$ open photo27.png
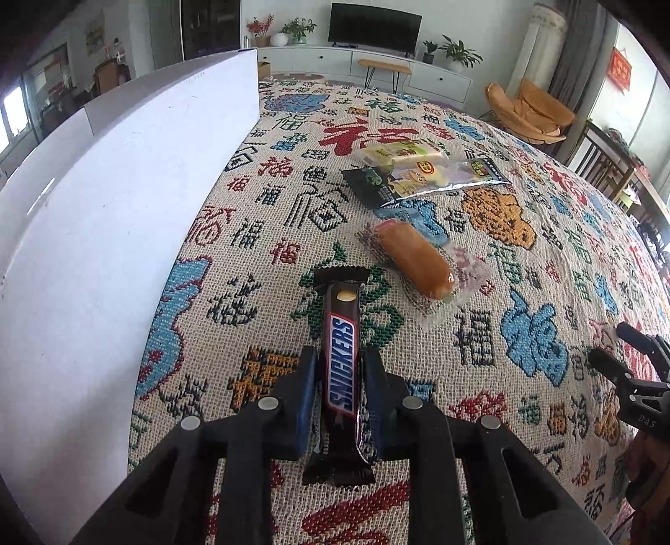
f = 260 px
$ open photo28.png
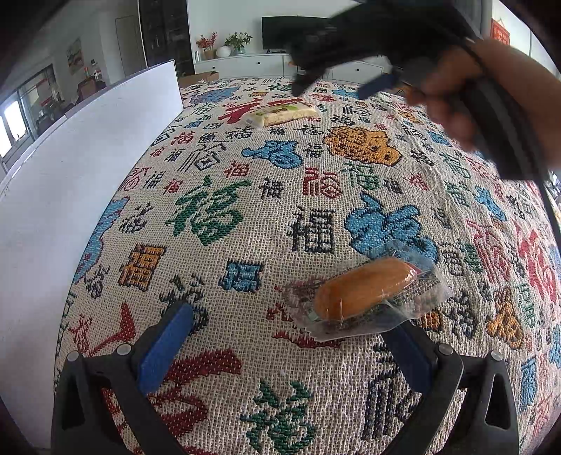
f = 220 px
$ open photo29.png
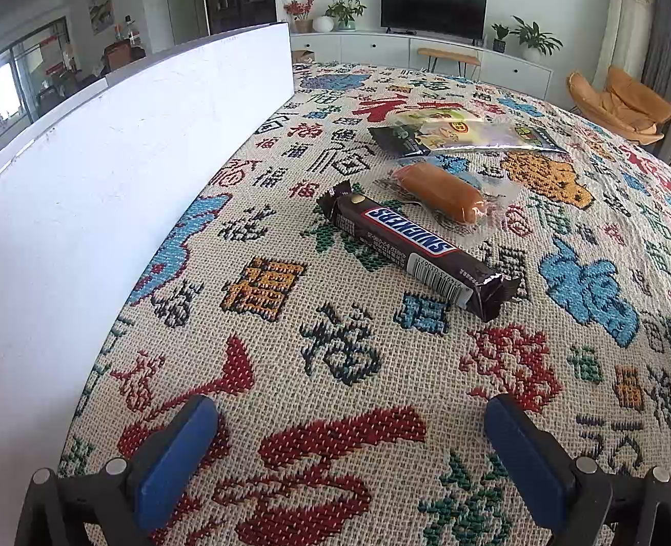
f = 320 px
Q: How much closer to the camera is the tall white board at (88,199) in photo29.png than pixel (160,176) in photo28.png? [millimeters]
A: 74 mm.
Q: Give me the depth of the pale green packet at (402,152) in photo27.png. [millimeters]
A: 214 mm.
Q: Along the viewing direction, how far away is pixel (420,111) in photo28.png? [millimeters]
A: 331 mm.
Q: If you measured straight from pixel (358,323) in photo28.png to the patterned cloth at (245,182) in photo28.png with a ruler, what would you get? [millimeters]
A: 135 mm.
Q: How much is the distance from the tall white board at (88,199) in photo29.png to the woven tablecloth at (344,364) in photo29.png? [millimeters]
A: 138 mm.
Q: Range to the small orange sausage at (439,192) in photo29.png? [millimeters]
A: 168 mm.
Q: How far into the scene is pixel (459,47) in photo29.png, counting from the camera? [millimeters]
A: 1933 mm.
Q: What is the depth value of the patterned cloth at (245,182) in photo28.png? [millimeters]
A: 172 mm.
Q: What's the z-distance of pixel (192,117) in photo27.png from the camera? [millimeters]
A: 125 mm.
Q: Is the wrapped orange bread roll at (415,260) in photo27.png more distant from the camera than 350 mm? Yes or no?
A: No.
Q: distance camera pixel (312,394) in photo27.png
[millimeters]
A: 90 mm.
